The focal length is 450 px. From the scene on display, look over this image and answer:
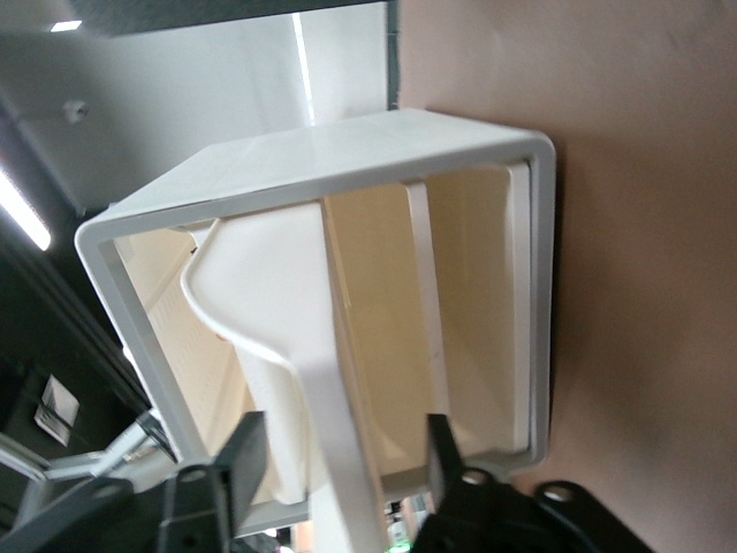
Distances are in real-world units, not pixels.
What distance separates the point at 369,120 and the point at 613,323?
14.39 inches

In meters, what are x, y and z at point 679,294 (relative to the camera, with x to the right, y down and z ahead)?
(0.141, 0.006, 0.202)

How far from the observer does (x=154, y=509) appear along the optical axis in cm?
10.7

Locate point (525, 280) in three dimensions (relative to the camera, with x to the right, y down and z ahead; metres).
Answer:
(0.108, -0.001, 0.314)

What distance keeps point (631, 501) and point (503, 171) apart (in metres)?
0.218

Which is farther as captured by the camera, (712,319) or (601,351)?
(601,351)

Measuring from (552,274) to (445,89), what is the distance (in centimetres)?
27.4

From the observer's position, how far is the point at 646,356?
0.764 feet

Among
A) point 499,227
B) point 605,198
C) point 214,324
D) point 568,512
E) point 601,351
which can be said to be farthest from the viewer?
point 499,227

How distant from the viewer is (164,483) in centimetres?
11.3

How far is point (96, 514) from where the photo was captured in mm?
97

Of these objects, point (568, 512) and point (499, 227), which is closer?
point (568, 512)

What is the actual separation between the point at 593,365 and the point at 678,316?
0.088 m

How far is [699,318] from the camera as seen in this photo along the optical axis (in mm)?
194

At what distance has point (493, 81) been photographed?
1.177 ft

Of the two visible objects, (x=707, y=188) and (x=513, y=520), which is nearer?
(x=513, y=520)

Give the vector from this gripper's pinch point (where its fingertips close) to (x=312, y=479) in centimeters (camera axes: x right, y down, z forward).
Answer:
(-4.0, 10.6, 21.4)

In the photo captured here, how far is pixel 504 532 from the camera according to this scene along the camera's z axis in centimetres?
10.4

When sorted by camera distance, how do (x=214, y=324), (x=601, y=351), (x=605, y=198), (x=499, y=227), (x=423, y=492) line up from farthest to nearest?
(x=423, y=492) > (x=499, y=227) > (x=601, y=351) > (x=605, y=198) > (x=214, y=324)

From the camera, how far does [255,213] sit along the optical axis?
271 mm

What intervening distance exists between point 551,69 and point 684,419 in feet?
0.695

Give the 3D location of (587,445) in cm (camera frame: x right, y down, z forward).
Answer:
(15.1, 11.4, 30.9)

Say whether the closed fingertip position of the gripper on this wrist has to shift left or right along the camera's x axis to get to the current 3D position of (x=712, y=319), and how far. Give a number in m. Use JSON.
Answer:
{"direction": "right", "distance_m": 0.154}

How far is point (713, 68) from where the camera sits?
16.8 centimetres

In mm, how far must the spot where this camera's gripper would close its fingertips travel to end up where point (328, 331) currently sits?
47

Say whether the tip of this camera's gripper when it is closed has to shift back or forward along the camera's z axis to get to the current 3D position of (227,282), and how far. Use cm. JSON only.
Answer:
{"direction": "forward", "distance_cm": 3.4}

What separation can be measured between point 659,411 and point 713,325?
0.065m
